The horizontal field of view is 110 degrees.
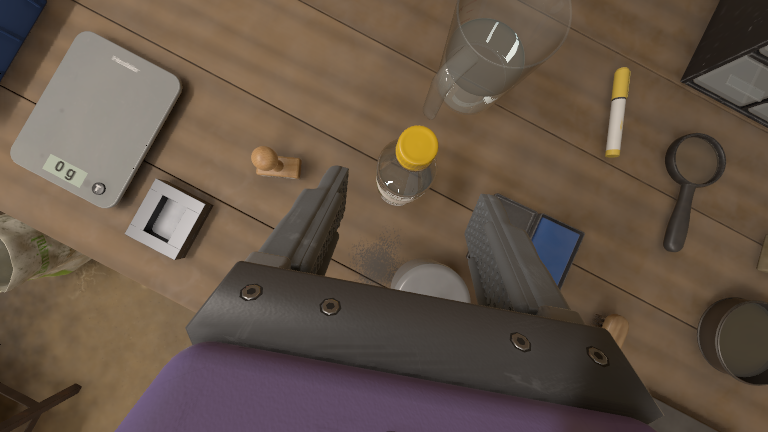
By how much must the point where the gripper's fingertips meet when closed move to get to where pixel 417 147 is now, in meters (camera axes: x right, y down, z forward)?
(0.010, -0.043, 0.048)

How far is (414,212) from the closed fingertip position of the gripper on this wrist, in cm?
26.6

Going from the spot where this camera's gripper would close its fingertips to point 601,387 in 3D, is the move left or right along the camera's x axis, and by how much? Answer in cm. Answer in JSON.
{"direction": "right", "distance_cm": 3.0}

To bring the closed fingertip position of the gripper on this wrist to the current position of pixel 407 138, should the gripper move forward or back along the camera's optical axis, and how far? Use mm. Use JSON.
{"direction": "forward", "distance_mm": 48}

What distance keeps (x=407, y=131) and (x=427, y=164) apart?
0.03 metres

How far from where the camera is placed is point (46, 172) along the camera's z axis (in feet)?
1.28

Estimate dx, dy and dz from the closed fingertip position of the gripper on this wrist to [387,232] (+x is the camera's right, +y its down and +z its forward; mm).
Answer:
(-9, 33, 261)

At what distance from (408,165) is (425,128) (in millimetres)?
30

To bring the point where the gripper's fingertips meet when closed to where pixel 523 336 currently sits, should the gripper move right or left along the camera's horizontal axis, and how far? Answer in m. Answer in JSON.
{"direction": "right", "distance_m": 0.017}

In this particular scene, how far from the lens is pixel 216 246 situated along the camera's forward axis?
40.9 cm

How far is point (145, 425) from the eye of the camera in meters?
0.04

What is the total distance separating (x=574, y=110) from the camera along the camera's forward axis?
0.43 meters

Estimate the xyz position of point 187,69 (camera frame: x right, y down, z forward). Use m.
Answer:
(-0.300, -0.224, 0.416)

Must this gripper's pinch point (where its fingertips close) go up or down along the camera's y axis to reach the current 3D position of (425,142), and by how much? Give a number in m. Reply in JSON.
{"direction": "up", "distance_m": 0.047}

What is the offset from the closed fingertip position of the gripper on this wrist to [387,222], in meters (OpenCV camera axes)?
(-0.009, 0.018, 0.262)

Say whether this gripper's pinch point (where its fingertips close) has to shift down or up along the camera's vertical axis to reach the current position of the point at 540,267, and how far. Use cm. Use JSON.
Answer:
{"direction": "down", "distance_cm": 2.7}

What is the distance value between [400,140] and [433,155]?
0.03m

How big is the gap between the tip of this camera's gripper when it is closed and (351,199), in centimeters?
27.1

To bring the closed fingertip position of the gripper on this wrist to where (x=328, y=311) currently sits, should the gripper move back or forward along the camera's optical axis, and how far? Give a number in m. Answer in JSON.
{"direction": "back", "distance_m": 0.094}

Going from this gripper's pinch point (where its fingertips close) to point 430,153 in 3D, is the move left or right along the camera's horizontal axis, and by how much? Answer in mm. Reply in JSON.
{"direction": "right", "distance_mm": 20}
